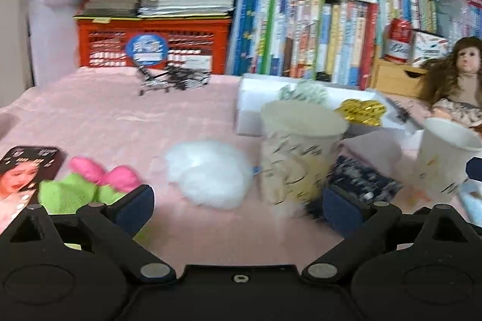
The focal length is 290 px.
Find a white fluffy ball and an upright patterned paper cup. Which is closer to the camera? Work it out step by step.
White fluffy ball: pixel (210, 172), depth ≈ 24.2 cm
Upright patterned paper cup: pixel (298, 157), depth ≈ 21.6 cm
Compare the depths: 21.6 < 24.2
Answer: upright patterned paper cup
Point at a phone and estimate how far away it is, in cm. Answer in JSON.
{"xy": [5, 192], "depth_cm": 20.0}
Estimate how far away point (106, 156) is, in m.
0.31
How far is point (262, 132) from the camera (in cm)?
23.5
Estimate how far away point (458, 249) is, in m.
0.06
